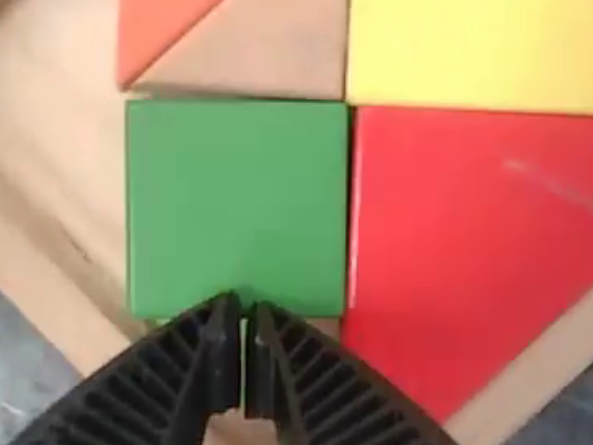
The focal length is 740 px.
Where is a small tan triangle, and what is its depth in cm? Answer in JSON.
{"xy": [272, 26], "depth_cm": 12.2}
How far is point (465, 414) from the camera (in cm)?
12.6
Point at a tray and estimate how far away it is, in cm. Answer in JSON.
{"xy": [5, 131], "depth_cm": 12.9}
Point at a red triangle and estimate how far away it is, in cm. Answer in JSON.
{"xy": [492, 238], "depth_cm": 12.5}
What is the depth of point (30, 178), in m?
0.13
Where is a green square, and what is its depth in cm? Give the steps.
Pixel: (238, 204)
Edges: (126, 210), (346, 210)
Apparent size = 346 - 126 = 220 px
True size ~ 3.7 cm
Depth = focal length * true size / apparent size = 740 * 3.7 / 220 = 12.4 cm
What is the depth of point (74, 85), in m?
0.13
